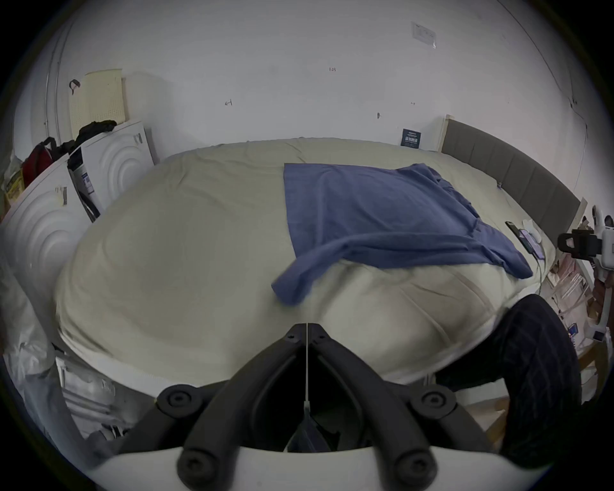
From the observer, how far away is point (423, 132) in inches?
41.61

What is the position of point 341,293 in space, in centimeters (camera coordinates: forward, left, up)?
(23.6, -4.5, -6.3)

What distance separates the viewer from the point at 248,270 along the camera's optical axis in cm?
26.6

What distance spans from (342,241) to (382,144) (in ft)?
3.272

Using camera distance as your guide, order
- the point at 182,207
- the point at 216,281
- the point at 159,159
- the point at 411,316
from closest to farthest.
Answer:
the point at 411,316
the point at 216,281
the point at 182,207
the point at 159,159

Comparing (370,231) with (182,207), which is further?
(182,207)

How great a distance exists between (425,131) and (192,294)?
169.1 centimetres

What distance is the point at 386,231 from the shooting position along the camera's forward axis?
33.1 cm

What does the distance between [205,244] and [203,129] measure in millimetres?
1120

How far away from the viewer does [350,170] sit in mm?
537

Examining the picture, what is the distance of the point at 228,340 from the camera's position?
19.0cm

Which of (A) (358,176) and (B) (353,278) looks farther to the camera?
(A) (358,176)

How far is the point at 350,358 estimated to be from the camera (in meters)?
0.070

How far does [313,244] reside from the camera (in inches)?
12.05

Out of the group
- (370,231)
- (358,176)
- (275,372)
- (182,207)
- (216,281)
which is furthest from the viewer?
(358,176)

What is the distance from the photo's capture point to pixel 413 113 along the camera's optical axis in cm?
95.6

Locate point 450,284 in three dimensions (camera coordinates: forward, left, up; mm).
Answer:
(239, -239, -65)

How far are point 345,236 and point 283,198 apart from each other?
0.609 ft

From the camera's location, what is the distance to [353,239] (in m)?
0.286

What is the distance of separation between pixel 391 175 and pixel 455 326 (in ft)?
1.599

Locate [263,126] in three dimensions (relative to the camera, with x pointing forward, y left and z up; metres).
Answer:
(0.989, 0.279, 0.771)

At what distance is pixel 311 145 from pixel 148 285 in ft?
2.842

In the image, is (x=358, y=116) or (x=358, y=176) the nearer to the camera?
(x=358, y=176)
